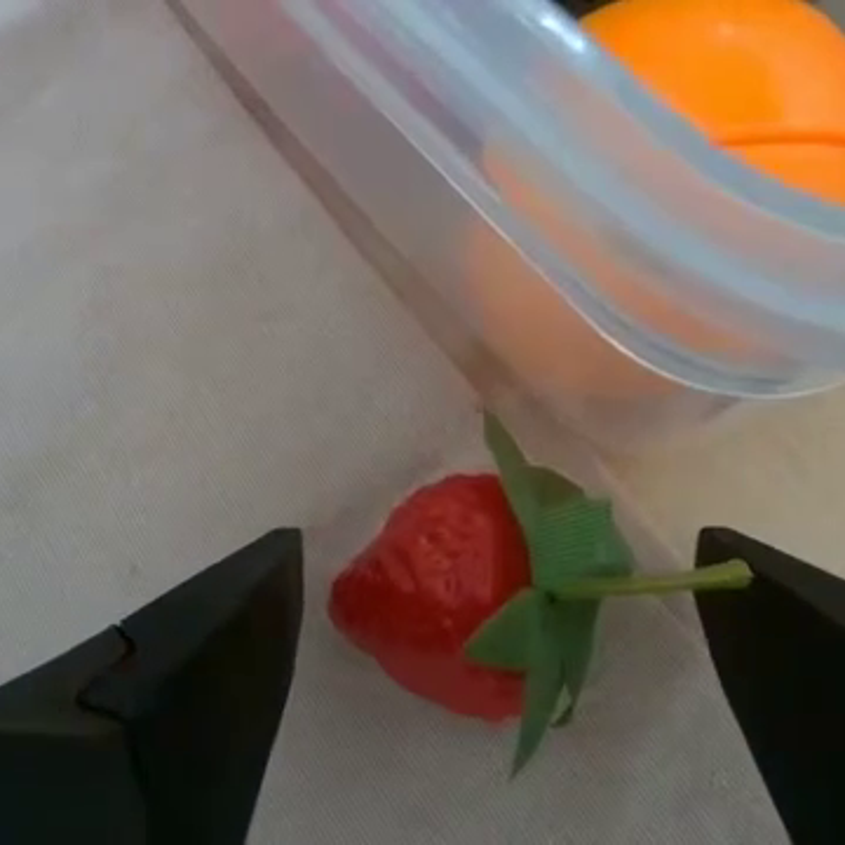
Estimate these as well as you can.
Input: vertical distance from gripper axis to the orange (gripper frame) (centimeters)? Round it. Reply in plain English.
Output: Target offset 6cm up.
Input: Where's the orange relative to the claw, left or right? Reply in plain English.
Output: That's right.
Input: If I'm looking through this camera, how far away is the red toy strawberry seen at (470, 595) (centimeters)? Round it. Reply in plain English.
Output: The red toy strawberry seen at (470, 595) sits about 10cm away.
